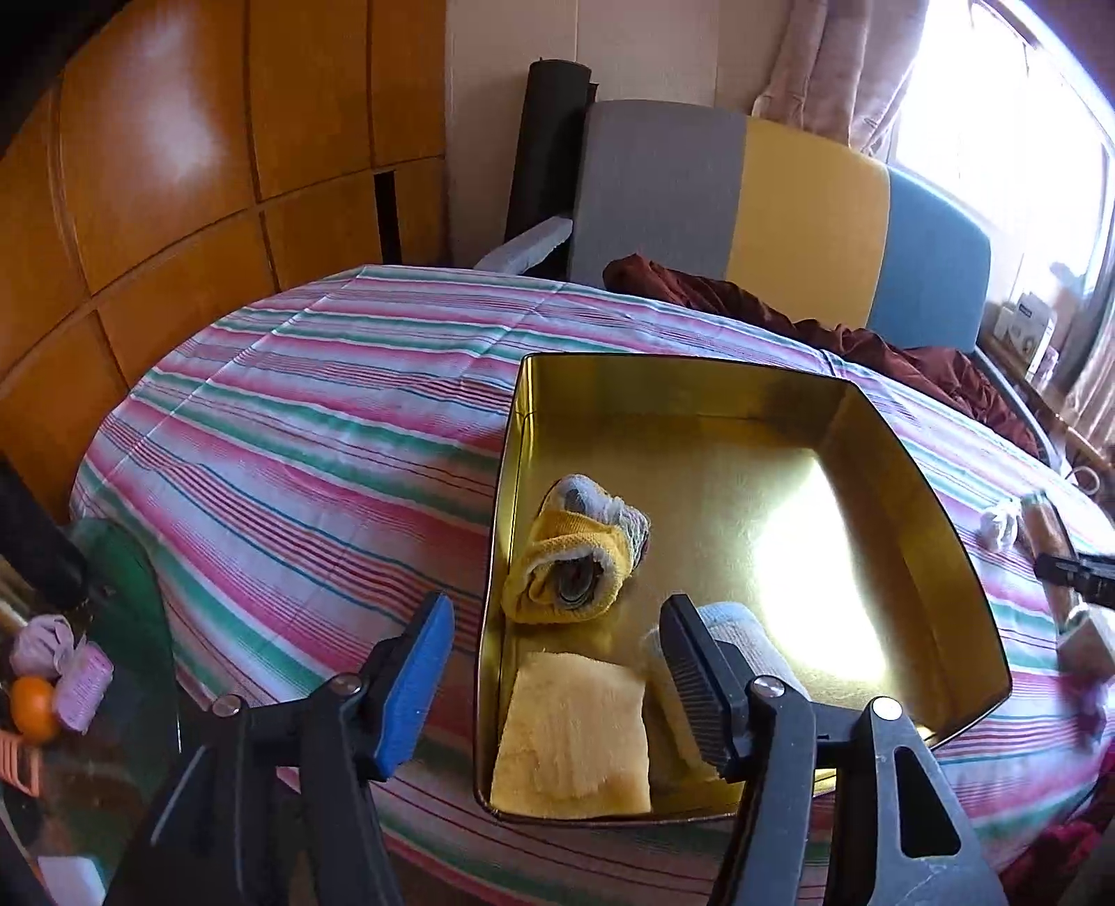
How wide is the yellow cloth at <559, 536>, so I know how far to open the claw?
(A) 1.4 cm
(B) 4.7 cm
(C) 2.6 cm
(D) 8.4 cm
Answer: (B) 4.7 cm
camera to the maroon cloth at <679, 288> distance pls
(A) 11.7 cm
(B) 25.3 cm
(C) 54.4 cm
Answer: (C) 54.4 cm
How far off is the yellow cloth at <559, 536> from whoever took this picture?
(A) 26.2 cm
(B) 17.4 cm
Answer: (B) 17.4 cm
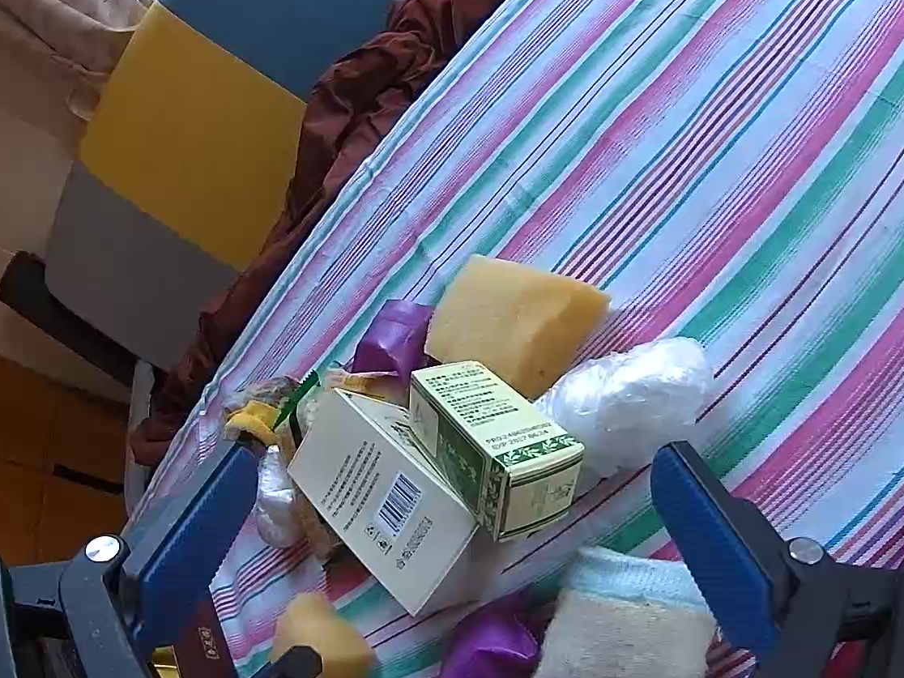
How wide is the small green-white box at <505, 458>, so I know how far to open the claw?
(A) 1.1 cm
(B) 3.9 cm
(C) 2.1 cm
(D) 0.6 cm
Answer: (B) 3.9 cm
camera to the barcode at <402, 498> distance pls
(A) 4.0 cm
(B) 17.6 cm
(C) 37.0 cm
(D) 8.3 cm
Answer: (B) 17.6 cm
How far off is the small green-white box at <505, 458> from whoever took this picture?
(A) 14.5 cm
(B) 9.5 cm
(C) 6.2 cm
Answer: (A) 14.5 cm
